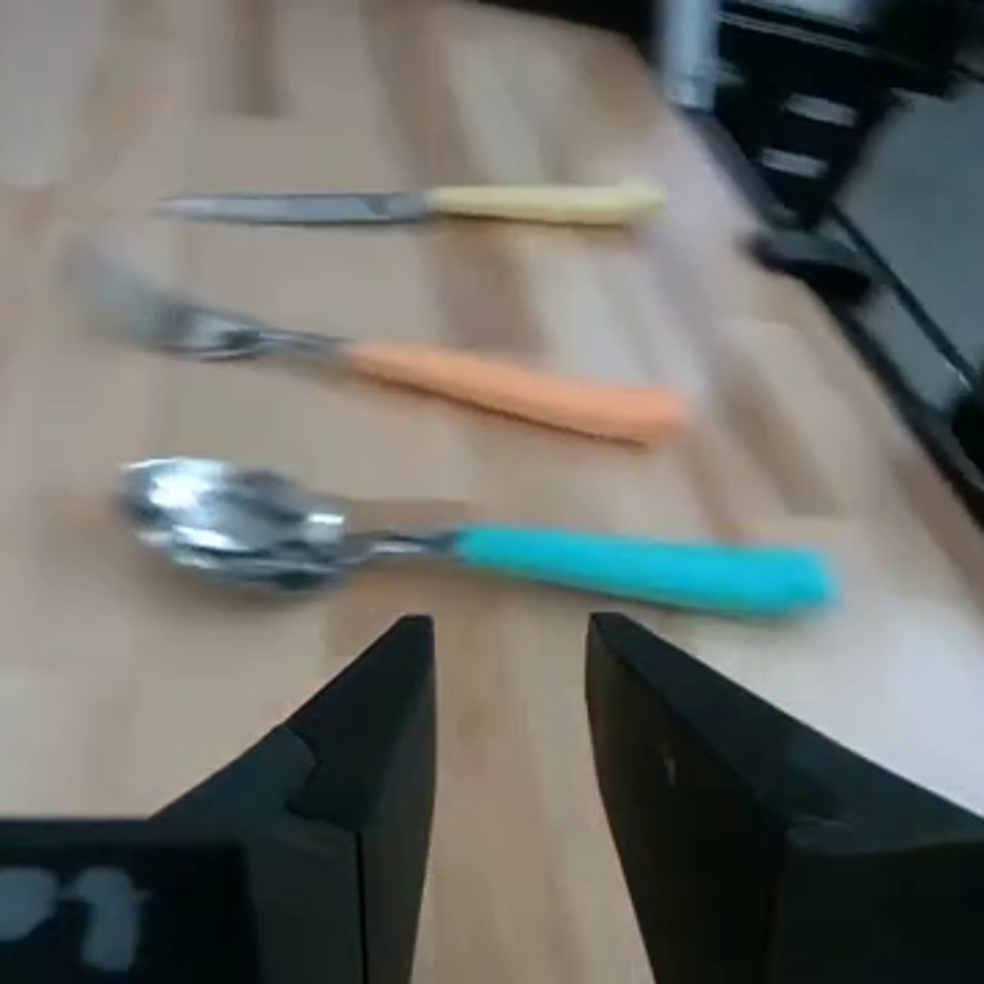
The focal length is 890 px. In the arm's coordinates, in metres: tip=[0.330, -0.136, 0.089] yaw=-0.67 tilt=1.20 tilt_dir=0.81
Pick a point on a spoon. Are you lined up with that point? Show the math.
Spoon: at (463, 548)
Where the gripper would land if lowered straight down: (374, 955)
Error right in the image ~ 0.015 m
Error up in the image ~ 0.101 m
Image right, in the arm's axes = (cos(yaw), sin(yaw)) = (cos(-0.67), sin(-0.67)) = (0.784, -0.621)
Image up, in the arm's axes = (-sin(yaw), cos(yaw)) = (0.621, 0.784)
Move = error right * image right + error up * image up = 0.015 * (0.784, -0.621) + 0.101 * (0.621, 0.784) = (0.074, 0.070) m
Target = tip + move = (0.330, -0.136) + (0.074, 0.070) = (0.404, -0.066) m
Distance to move = sqrt(0.074**2 + 0.070**2) = 0.102 m
Lined up (within 0.02 m)? 0.102 >= 0.02, so no
